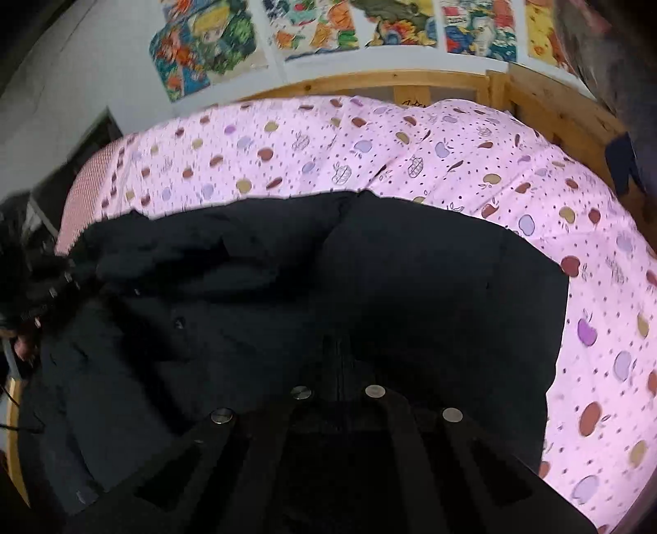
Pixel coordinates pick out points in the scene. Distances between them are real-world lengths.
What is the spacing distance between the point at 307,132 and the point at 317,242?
20.3 cm

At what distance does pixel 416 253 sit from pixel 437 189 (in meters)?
0.118

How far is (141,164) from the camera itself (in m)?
0.281

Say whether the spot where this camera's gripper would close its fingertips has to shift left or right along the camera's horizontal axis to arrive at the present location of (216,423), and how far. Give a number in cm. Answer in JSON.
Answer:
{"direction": "left", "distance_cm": 3.6}

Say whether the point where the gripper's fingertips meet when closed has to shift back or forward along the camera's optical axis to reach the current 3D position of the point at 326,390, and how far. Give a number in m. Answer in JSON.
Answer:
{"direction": "back", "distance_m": 0.045}

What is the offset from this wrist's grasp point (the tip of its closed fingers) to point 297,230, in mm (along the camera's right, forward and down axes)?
(-19, 8, -62)

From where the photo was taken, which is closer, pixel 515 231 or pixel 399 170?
pixel 515 231

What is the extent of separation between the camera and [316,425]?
0.228ft

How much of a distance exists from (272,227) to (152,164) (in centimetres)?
30.6

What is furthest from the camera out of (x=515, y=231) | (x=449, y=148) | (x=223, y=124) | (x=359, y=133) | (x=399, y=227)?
(x=223, y=124)

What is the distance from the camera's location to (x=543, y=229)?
14.5cm

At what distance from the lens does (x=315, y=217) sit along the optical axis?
5.52 inches

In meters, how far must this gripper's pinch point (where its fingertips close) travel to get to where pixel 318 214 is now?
0.074

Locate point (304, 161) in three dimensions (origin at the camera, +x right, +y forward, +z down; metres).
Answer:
(-0.029, 0.259, -0.129)

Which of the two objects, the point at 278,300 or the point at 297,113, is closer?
the point at 278,300

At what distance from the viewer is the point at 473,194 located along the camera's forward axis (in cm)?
18.3

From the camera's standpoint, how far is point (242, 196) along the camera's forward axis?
0.865 feet

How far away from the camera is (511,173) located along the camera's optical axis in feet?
0.581

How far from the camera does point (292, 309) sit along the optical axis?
4.96 inches

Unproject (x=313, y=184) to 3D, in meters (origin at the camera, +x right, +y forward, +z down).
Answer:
(-0.018, 0.246, -0.095)

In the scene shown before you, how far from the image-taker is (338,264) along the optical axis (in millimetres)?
126

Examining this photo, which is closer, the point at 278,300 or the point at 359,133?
the point at 278,300

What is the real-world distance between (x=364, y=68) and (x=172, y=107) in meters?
0.833

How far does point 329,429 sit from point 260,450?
24 mm

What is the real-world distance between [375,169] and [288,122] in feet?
0.456

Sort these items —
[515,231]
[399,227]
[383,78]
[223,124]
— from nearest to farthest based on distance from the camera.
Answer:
1. [399,227]
2. [515,231]
3. [223,124]
4. [383,78]

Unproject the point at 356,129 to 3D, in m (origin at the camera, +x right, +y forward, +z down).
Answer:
(0.029, 0.253, -0.169)
